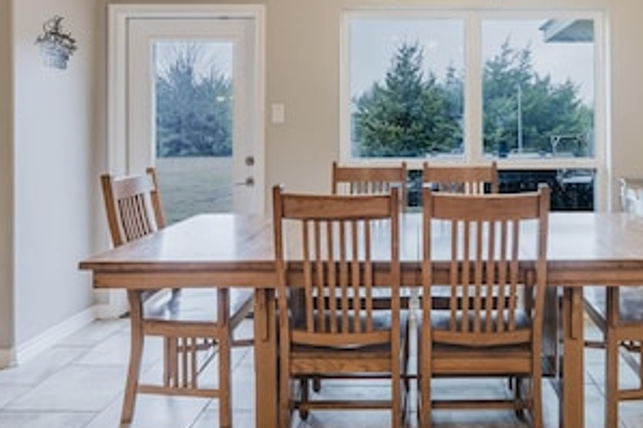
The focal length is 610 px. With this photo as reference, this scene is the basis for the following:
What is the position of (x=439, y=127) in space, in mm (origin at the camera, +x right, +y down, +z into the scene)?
(801, -581, 3979)

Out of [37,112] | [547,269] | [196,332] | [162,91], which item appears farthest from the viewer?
[162,91]

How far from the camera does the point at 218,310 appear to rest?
8.70 feet

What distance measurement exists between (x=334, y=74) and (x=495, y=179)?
141 cm

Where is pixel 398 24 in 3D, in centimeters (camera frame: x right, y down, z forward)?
(52, -127, 393)

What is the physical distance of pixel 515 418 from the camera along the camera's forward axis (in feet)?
8.48

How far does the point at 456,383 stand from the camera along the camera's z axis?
294cm

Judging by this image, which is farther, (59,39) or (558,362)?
(59,39)

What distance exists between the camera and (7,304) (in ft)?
11.5

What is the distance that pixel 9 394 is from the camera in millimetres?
3172

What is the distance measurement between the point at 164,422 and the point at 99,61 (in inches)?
94.5

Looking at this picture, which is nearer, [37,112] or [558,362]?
[558,362]

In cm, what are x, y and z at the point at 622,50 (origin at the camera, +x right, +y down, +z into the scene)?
(195, -105, 361)

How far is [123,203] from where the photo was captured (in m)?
2.84

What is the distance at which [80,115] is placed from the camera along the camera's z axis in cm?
399

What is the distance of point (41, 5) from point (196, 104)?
105 cm

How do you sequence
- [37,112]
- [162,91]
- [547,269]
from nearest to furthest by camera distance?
[547,269], [37,112], [162,91]

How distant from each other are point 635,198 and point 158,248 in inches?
107

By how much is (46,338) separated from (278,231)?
224 cm

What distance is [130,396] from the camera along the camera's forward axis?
2780mm

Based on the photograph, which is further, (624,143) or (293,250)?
(624,143)

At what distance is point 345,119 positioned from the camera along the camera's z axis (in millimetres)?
4013

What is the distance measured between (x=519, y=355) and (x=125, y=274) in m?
1.38
